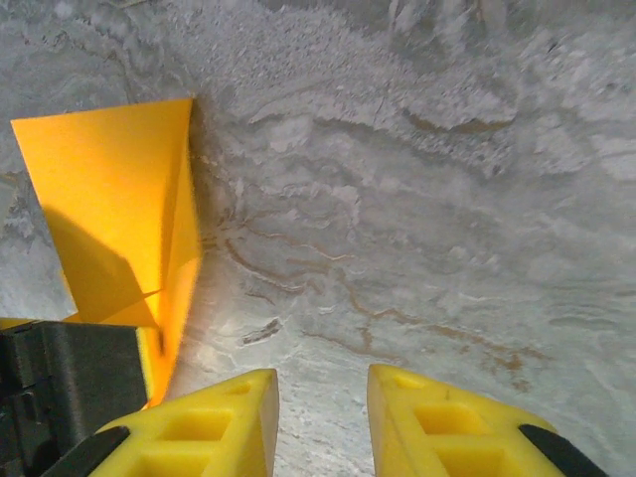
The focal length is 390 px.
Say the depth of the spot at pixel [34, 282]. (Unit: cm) 30cm
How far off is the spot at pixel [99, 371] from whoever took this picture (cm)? 16cm
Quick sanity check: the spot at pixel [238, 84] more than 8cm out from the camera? yes
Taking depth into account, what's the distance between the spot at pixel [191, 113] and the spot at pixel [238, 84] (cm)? 4cm
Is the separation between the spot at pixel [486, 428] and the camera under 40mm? no
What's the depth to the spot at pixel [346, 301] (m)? 0.16m
